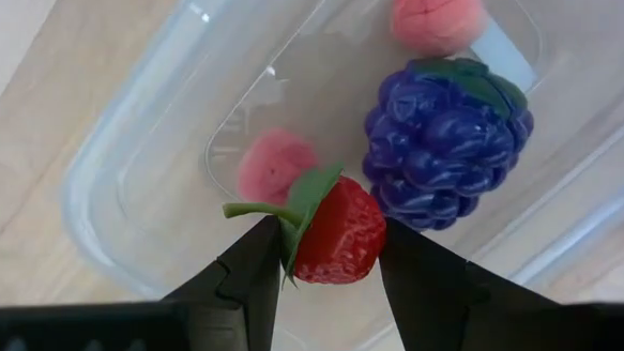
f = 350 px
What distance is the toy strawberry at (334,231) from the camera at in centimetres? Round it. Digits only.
9

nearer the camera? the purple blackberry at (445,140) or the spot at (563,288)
purple blackberry at (445,140)

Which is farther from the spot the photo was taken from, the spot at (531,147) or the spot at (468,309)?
spot at (531,147)

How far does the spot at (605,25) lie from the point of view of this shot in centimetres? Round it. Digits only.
13

